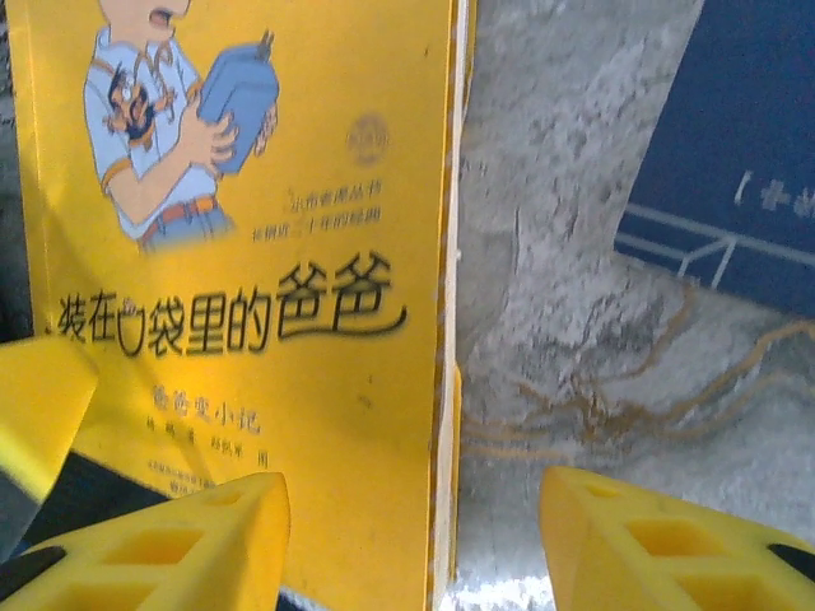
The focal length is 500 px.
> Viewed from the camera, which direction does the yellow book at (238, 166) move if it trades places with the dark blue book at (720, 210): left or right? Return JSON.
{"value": "right"}
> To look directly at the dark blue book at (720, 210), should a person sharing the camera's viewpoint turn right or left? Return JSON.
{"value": "right"}
